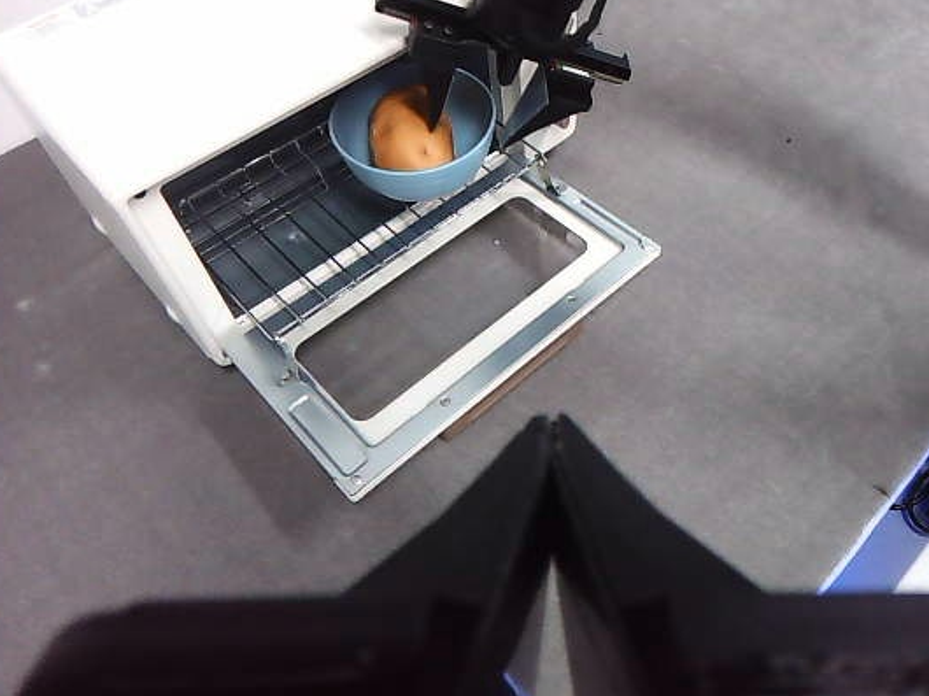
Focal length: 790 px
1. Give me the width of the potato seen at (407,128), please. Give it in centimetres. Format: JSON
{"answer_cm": 6.0}
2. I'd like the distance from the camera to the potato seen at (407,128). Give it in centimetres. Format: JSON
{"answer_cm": 58.7}
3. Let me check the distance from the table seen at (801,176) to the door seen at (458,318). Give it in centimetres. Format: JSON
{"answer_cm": 33.4}
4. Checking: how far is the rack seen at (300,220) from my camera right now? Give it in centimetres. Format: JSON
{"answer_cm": 65.3}
